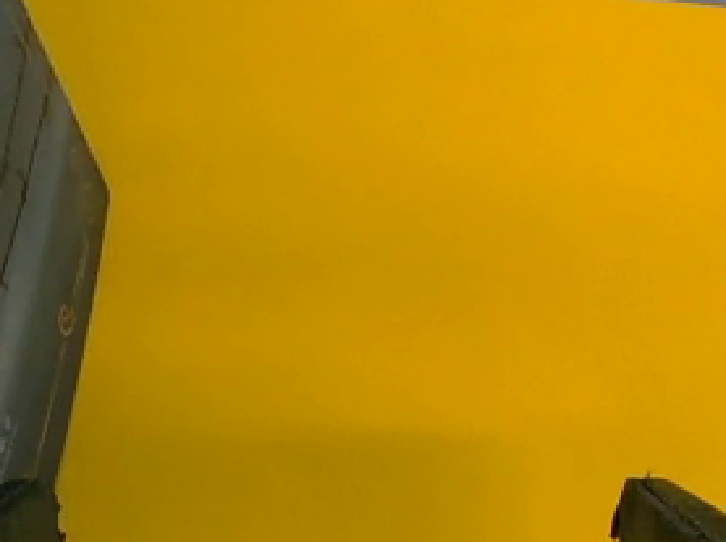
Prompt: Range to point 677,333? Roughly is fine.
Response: roughly 20 cm

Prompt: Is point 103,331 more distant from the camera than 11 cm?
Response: yes

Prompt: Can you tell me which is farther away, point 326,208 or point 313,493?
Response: point 326,208

